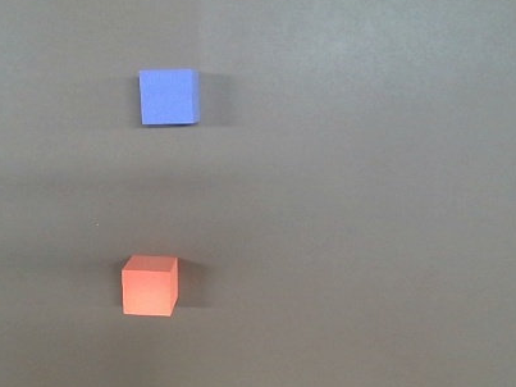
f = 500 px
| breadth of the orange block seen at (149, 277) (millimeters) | 69 |
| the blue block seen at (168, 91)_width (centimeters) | 6.5 |
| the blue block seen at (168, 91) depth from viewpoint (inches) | 21.9 |
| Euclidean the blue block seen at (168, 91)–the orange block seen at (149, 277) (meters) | 0.227 |
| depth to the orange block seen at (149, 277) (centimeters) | 62.4 |
